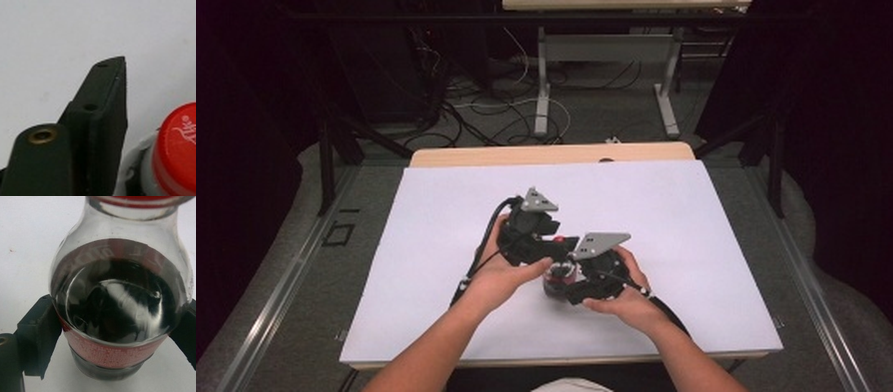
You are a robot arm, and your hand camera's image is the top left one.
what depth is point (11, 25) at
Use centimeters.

35.7 cm from the camera.

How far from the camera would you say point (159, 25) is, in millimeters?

About 343 mm.

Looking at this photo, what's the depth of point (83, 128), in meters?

The camera is 0.082 m from point (83, 128).

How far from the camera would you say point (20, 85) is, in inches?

About 12.7 in from the camera.

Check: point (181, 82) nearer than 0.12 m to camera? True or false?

False

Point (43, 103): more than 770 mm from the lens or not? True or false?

False

